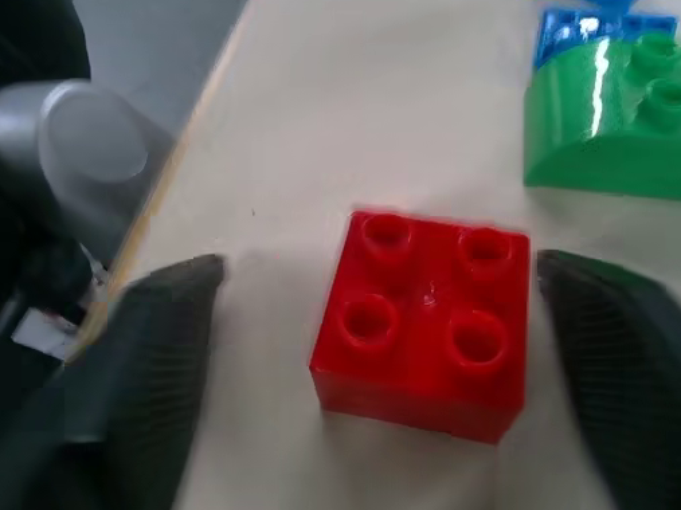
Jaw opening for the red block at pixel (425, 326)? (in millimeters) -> Approx. 30 mm
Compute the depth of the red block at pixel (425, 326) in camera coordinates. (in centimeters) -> Approx. 8.1 cm
